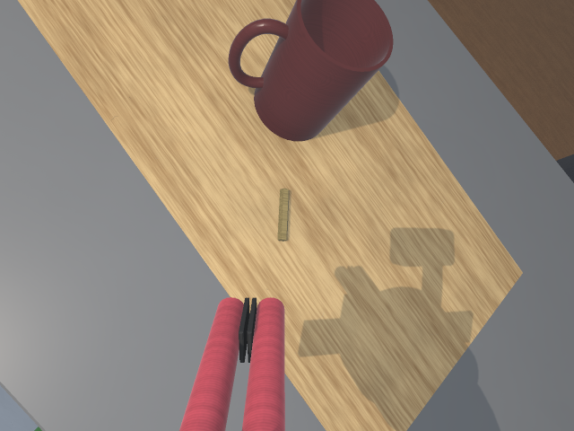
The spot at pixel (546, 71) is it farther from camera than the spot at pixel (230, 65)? yep
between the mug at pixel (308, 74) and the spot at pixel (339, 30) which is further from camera the spot at pixel (339, 30)
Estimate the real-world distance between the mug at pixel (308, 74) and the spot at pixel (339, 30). around 80mm
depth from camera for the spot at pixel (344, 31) around 306mm
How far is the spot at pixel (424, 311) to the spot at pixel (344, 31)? around 279mm
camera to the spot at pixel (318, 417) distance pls around 291mm
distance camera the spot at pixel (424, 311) around 355mm
